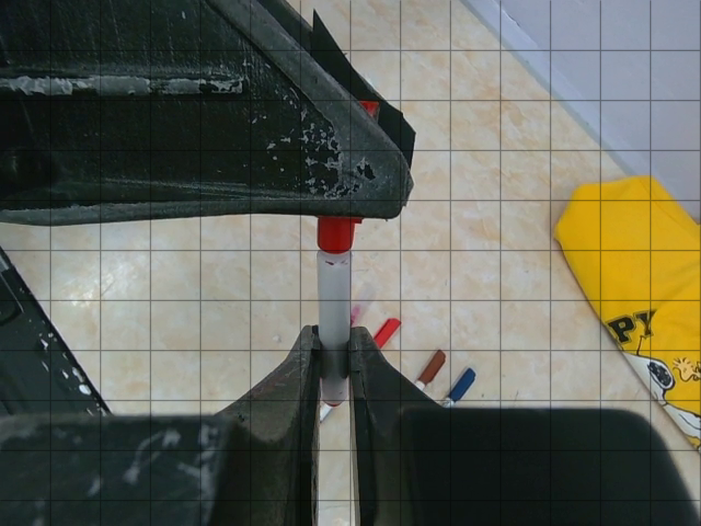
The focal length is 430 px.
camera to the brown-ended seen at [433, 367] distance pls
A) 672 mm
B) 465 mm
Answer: B
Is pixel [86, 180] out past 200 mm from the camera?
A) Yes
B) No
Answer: B
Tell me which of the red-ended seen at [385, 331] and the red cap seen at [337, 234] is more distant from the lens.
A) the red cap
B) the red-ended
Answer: B
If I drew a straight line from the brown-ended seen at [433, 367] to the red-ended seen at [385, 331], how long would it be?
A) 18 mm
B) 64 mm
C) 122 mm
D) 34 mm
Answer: B
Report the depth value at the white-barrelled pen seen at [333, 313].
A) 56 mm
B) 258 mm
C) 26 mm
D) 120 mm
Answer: D
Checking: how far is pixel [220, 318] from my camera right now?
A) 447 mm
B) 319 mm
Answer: A
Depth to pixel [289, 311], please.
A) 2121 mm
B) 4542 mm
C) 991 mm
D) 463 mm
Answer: D
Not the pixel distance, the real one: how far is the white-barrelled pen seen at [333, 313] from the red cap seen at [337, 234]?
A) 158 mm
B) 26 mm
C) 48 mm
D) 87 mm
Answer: B
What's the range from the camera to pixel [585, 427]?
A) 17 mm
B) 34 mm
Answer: B
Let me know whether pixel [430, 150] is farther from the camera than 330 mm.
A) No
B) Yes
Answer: B
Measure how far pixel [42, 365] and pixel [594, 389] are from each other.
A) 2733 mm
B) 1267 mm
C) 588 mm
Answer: C
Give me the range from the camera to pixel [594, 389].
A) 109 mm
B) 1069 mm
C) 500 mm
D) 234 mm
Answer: C
